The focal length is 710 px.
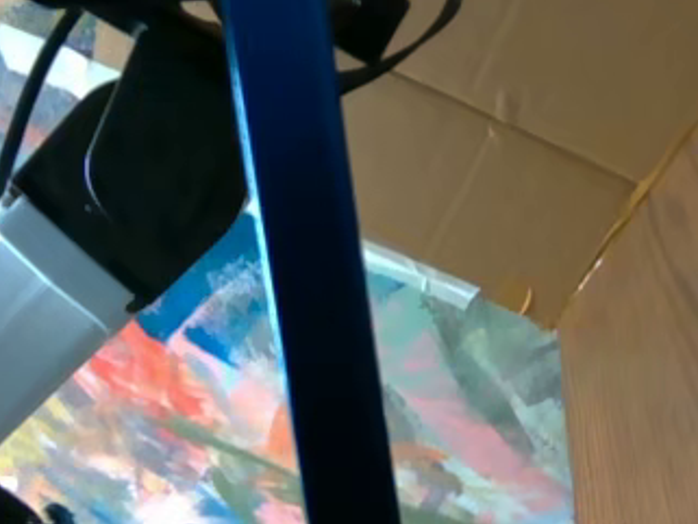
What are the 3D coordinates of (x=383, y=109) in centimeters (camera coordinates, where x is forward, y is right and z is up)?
(76.9, 4.0, 16.3)

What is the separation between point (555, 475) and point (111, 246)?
3.019 feet

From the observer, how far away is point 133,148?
0.214 metres

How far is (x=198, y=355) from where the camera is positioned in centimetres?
101.9

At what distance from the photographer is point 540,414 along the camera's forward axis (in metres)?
0.953

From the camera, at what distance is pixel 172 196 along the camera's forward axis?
21.9 cm

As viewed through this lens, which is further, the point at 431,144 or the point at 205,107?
the point at 431,144

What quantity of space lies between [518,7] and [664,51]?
14.8cm

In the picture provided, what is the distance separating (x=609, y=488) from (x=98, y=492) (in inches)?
37.03

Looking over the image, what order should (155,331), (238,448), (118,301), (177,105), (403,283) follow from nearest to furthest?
(177,105)
(118,301)
(403,283)
(155,331)
(238,448)

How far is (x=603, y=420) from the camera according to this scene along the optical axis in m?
0.625

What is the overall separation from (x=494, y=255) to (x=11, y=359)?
650mm

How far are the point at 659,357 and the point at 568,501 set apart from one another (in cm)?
53.8

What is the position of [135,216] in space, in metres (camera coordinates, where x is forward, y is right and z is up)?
(0.223, -0.064, 0.014)

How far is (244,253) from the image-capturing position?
3.011 feet

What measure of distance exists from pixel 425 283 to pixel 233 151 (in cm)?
68.5

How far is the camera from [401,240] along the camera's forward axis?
84.7 cm

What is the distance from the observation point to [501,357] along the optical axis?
3.023ft

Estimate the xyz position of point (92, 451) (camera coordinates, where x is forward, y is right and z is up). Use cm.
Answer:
(116.6, -41.1, -30.7)

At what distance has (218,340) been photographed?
998mm

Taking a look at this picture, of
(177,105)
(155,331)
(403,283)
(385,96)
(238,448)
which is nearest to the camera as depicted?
(177,105)

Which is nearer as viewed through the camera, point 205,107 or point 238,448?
point 205,107

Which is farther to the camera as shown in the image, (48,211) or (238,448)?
(238,448)
